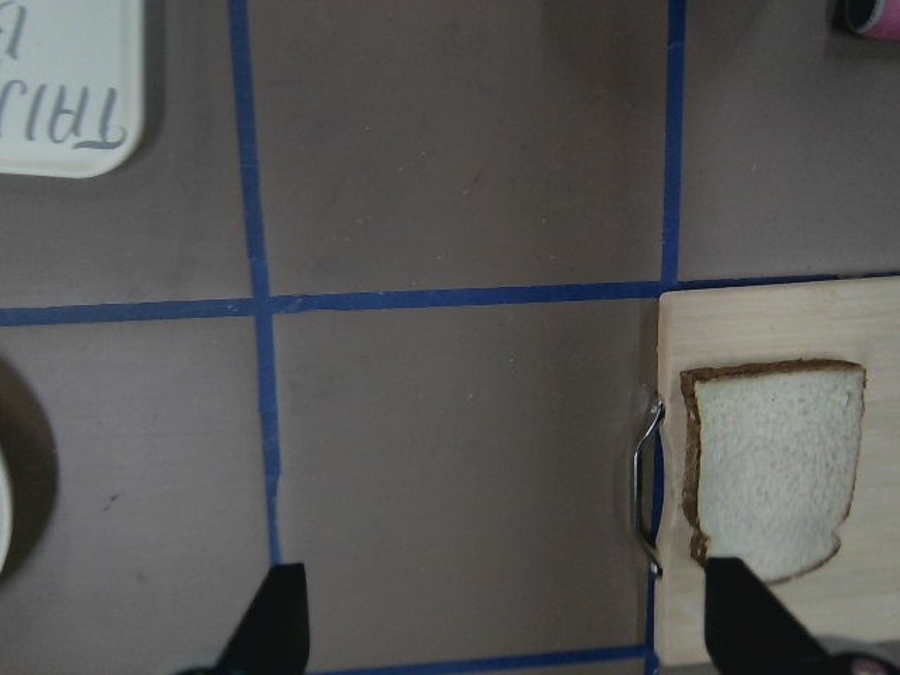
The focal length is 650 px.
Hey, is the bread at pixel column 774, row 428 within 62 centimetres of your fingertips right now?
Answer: Yes
